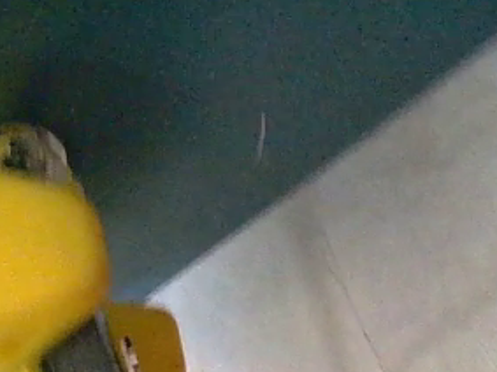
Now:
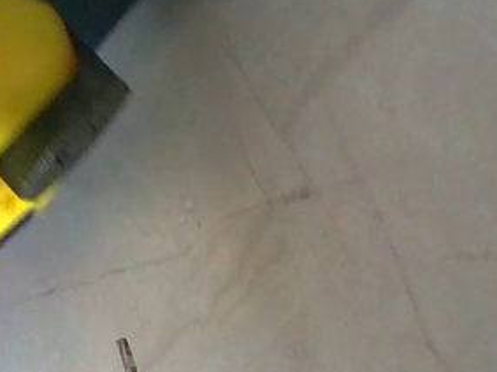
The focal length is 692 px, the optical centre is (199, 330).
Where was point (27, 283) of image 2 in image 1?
out of view
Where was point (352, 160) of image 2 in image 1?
out of view
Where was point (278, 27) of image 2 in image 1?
[392, 262]
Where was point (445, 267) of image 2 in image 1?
out of view
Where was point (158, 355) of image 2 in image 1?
out of view
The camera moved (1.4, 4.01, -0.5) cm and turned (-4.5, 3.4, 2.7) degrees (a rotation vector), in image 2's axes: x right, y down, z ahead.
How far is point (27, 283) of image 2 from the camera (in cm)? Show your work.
Same point in image 1: out of view, so can't triangulate
Depth by eye ≈ 22.2 cm
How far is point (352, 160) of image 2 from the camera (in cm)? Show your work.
Same point in image 1: out of view, so can't triangulate
Depth by eye ≈ 13.7 cm
